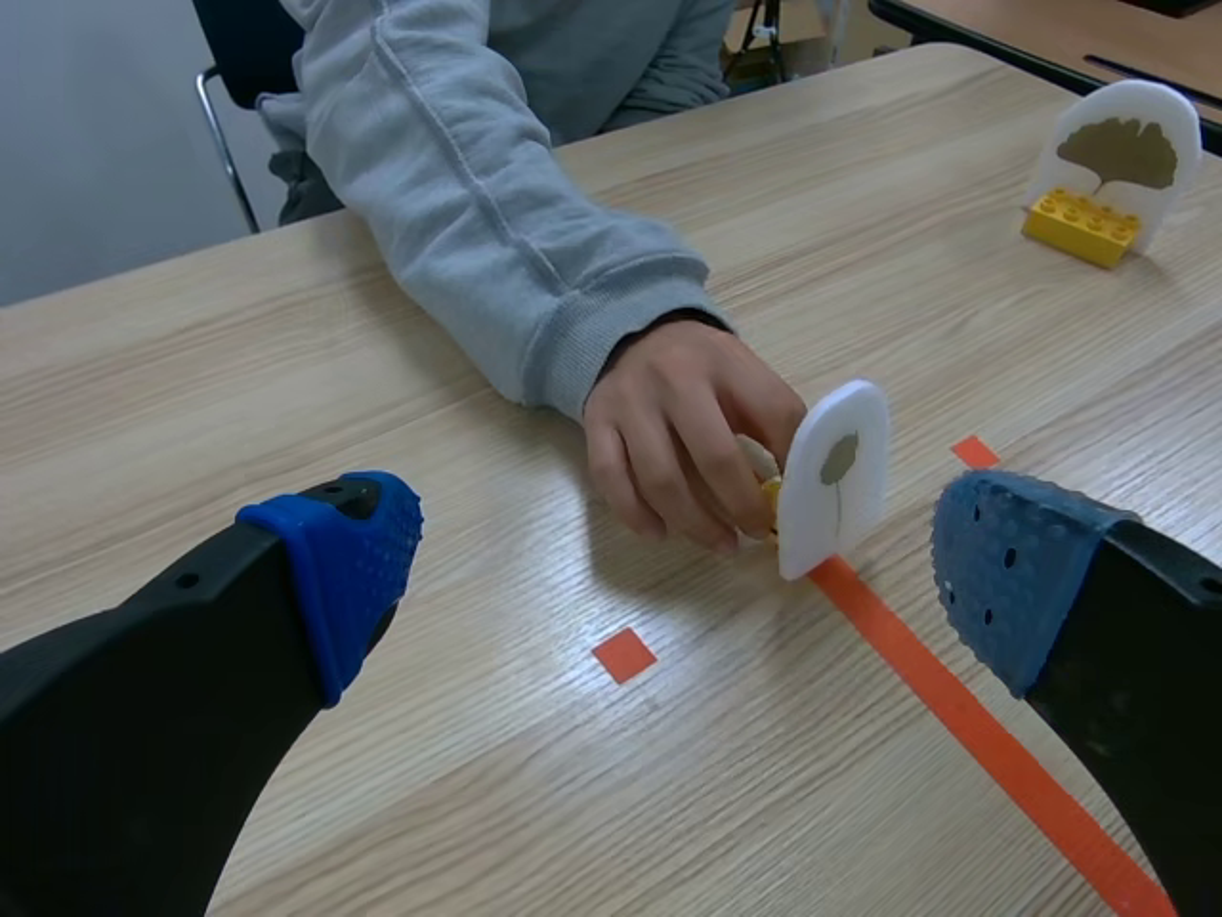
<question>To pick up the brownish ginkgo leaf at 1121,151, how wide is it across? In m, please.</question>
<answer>0.037 m.</answer>
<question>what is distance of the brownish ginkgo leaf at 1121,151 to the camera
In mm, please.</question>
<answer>483 mm.</answer>
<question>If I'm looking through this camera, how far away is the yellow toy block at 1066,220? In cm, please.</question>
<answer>49.9 cm.</answer>
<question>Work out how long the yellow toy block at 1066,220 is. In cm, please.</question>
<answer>6.4 cm.</answer>
